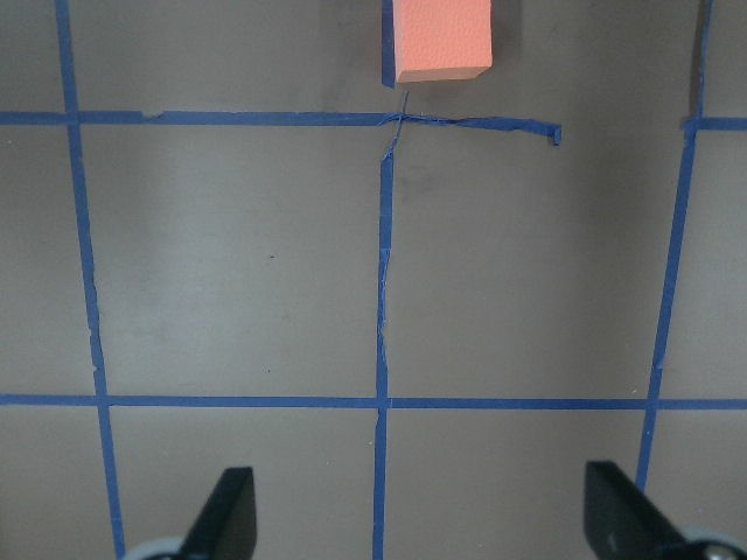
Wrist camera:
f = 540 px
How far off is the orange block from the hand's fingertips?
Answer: 289 mm
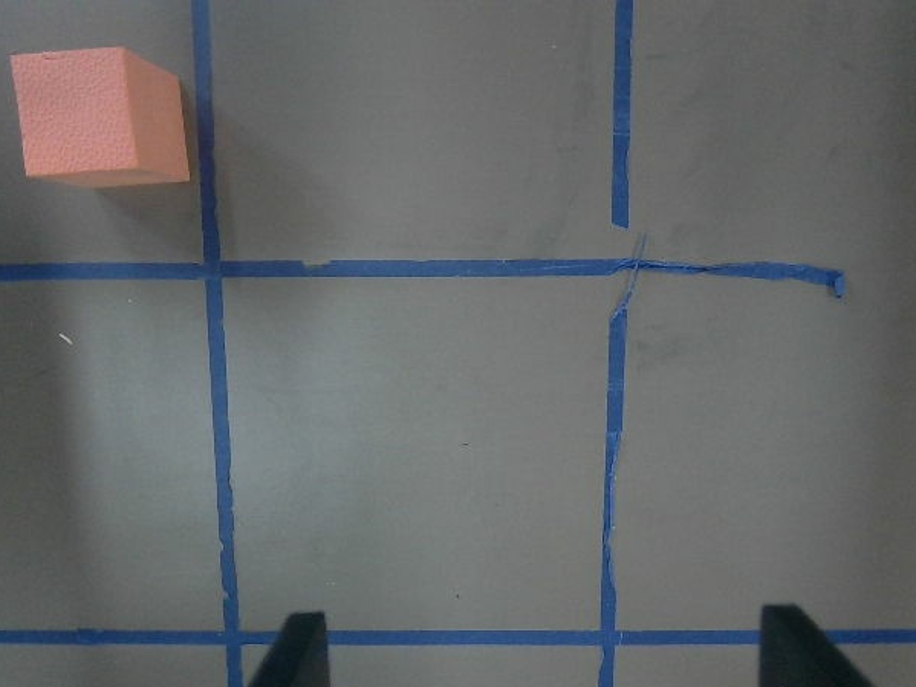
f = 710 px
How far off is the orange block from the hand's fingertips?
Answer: 338 mm
